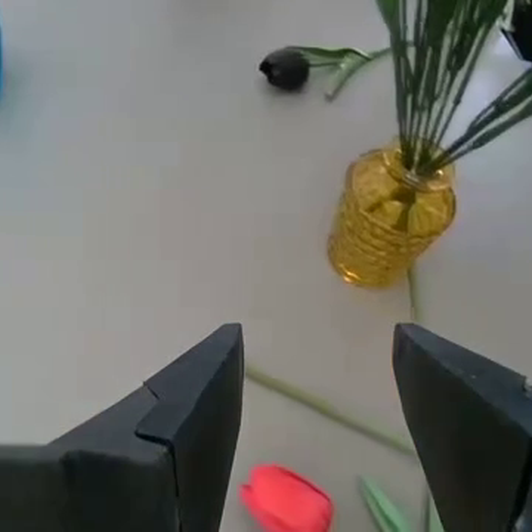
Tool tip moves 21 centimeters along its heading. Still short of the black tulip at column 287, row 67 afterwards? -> Yes
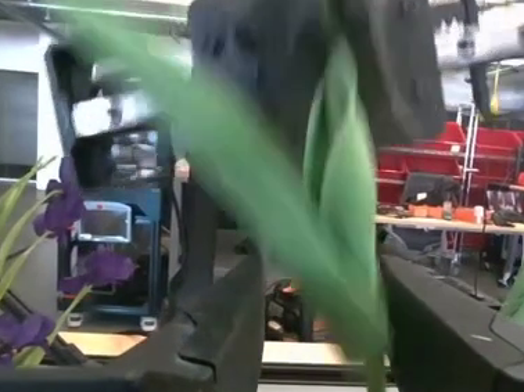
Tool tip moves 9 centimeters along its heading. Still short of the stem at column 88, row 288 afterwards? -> Yes
